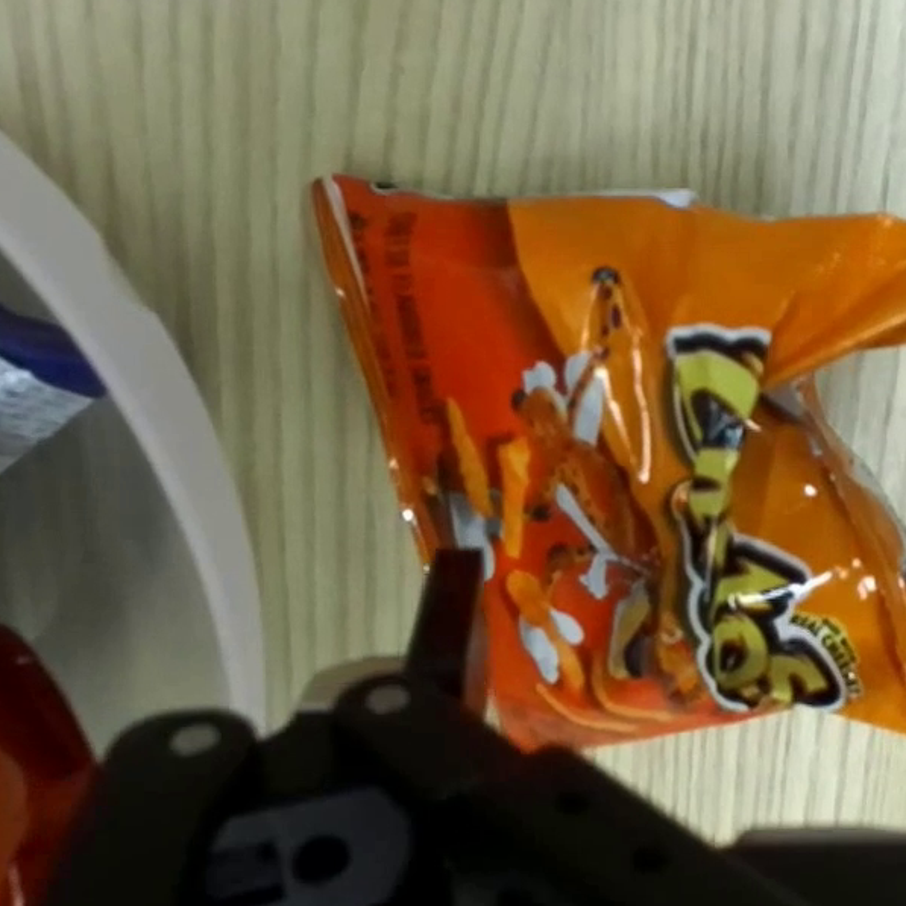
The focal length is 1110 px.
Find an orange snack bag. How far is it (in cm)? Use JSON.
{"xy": [594, 336], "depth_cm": 16.3}
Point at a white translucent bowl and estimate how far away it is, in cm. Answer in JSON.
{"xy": [94, 548], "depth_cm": 21.7}
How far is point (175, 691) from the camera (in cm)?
22.9
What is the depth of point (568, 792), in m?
0.092
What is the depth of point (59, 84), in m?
0.188
